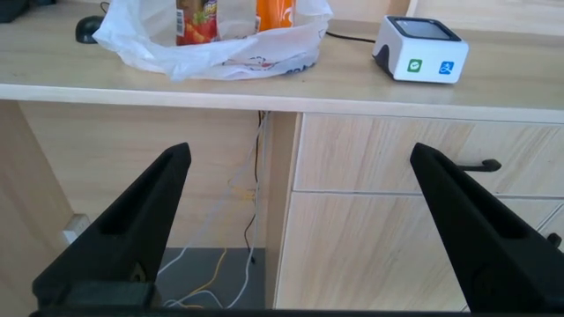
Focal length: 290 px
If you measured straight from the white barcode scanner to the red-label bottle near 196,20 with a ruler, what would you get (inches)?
12

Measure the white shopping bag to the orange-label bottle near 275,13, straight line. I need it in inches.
6

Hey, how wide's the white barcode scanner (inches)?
5

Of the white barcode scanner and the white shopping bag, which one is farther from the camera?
white barcode scanner

